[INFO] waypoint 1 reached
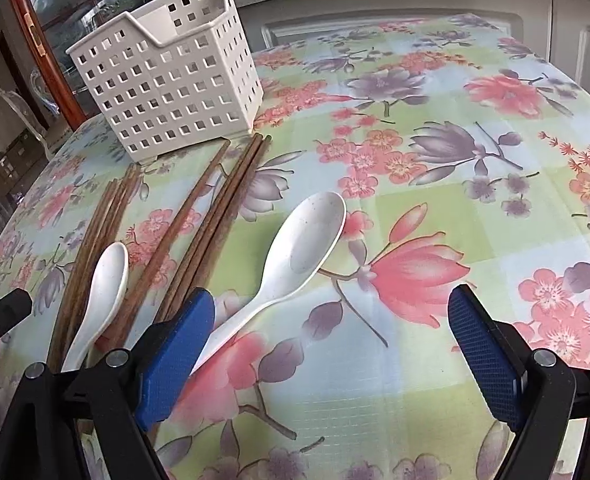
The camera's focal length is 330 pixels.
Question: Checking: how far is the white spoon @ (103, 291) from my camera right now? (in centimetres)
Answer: 19.1

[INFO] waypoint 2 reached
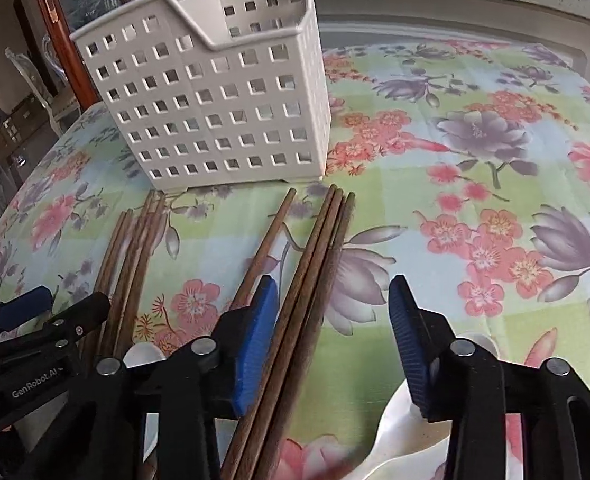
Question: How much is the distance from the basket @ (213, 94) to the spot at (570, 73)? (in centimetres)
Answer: 41.8

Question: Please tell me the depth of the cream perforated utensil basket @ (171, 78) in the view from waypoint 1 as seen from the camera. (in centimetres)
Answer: 23.6

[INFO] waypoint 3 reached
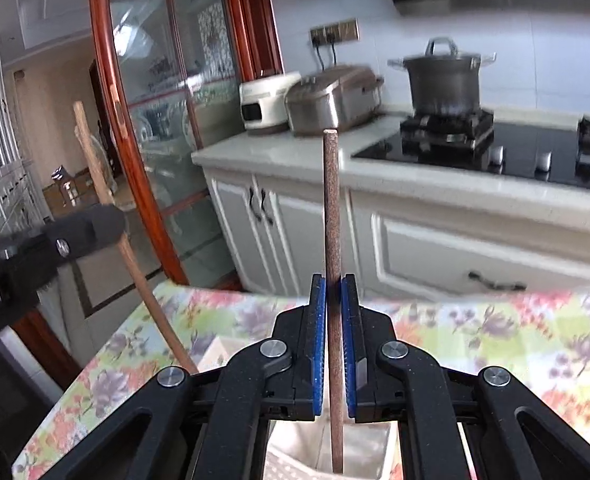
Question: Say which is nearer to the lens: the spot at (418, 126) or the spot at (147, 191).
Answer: spot at (418, 126)

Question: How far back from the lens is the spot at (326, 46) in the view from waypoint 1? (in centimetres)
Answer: 39.8

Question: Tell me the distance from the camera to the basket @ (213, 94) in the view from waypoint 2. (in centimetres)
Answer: 17.3

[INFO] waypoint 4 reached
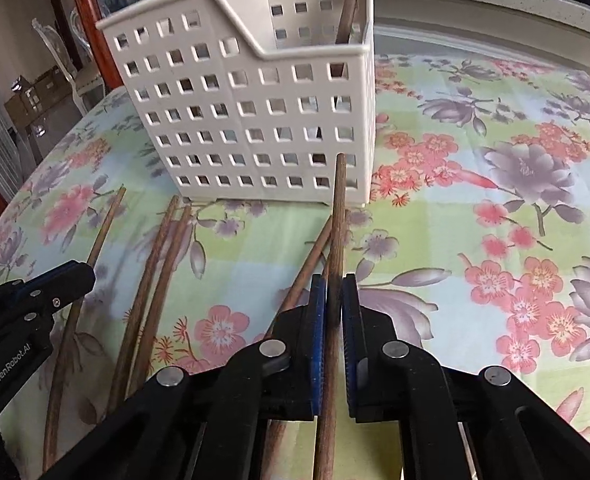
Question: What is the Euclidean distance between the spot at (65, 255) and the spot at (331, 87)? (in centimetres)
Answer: 25.5

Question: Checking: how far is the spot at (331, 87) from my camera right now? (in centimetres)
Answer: 14.0

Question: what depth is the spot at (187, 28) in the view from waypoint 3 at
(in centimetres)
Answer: 120.7

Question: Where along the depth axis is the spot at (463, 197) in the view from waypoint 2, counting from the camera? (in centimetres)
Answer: 18.4

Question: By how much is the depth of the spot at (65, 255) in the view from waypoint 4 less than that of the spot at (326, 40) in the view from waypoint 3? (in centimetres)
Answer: 96.0

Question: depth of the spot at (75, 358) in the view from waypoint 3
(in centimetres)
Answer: 144.4

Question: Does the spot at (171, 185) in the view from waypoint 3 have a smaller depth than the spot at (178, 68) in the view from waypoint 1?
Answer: no

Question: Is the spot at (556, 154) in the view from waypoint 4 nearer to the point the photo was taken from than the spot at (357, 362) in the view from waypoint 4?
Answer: no

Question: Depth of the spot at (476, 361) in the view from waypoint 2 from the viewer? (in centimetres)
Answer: 6.7

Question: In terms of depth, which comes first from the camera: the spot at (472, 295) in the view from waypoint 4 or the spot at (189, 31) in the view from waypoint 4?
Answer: spot at (189, 31) in the view from waypoint 4

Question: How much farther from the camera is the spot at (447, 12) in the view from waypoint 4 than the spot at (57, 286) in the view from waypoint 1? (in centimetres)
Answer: 20.0

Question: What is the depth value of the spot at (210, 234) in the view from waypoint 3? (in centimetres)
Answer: 163.2

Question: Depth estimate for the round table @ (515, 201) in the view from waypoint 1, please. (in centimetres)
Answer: 15.4

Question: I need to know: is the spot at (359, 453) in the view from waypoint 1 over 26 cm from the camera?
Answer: no

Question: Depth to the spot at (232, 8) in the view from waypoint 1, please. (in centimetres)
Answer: 23.4

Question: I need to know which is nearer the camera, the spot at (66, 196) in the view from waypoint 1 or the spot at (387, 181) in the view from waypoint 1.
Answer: spot at (387, 181) in the view from waypoint 1

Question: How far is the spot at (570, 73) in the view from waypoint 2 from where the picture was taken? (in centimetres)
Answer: 25.8

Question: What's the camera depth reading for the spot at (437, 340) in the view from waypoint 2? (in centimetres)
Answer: 7.9

